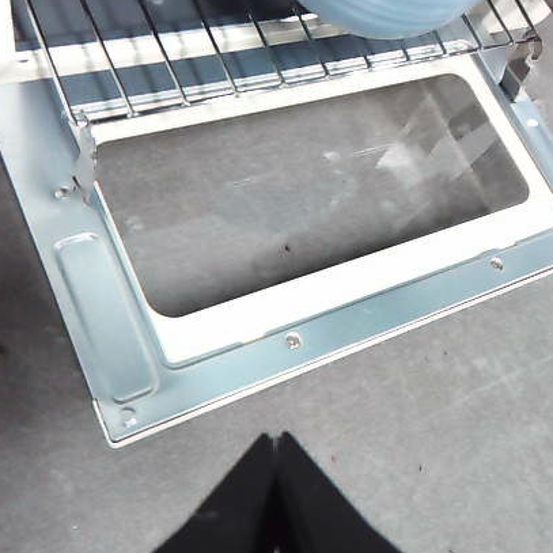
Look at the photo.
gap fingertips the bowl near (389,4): 0.210 m
